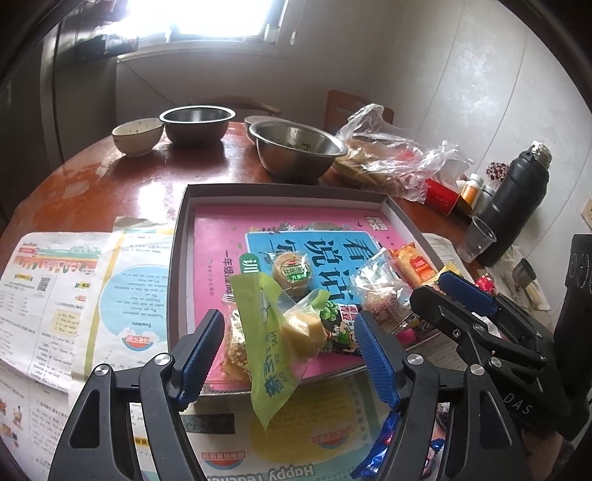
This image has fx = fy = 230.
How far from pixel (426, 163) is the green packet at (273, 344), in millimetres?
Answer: about 370 millimetres
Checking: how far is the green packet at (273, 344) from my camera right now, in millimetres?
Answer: about 114 millimetres
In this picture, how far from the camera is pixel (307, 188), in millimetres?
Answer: about 297 millimetres
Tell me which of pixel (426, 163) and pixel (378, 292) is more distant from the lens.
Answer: pixel (426, 163)
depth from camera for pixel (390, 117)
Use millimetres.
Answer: about 1044 millimetres
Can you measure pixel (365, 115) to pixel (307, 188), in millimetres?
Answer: about 177 millimetres
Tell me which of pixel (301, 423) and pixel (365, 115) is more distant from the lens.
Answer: pixel (365, 115)
